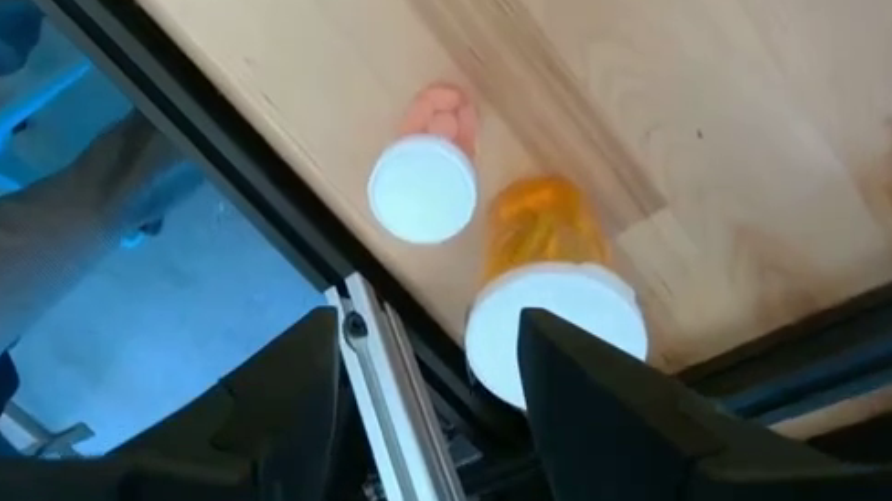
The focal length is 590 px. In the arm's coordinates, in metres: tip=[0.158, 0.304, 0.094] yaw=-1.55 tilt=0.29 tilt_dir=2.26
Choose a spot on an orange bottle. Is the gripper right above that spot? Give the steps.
Orange bottle: pixel (538, 256)
Going straight down, the gripper lands at: (463, 217)
Offset right in the image ≈ 0.019 m
Offset up in the image ≈ -0.012 m
Image right, in the arm's axes = (cos(yaw), sin(yaw)) = (cos(-1.55), sin(-1.55)) = (0.021, -1.000)
Image up, in the arm's axes = (-sin(yaw), cos(yaw)) = (1.000, 0.021)
Move = offset right * image right + offset up * image up = 0.019 * (0.021, -1.000) + (-0.012) * (1.000, 0.021) = (-0.012, -0.019) m
New position = tip + move = (0.158, 0.304) + (-0.012, -0.019) = (0.146, 0.285) m
Length of the move = sqrt((-0.012)^2 + (-0.019)^2) = 0.022 m
Lined up (within 0.02 m)? 0.022 >= 0.02, so no
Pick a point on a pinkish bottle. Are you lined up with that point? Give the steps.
Pinkish bottle: pixel (424, 183)
Going straight down, the gripper lands at: (463, 217)
Offset right in the image ≈ -0.010 m
Offset up in the image ≈ 0.008 m
Image right, in the arm's axes = (cos(yaw), sin(yaw)) = (cos(-1.55), sin(-1.55)) = (0.021, -1.000)
Image up, in the arm's axes = (-sin(yaw), cos(yaw)) = (1.000, 0.021)
Move = offset right * image right + offset up * image up = -0.010 * (0.021, -1.000) + 0.008 * (1.000, 0.021) = (0.008, 0.010) m
New position = tip + move = (0.158, 0.304) + (0.008, 0.010) = (0.166, 0.314) m
Length of the move = sqrt(0.008^2 + 0.010^2) = 0.013 m
Lined up (within 0.02 m)? 0.013 < 0.02, so yes
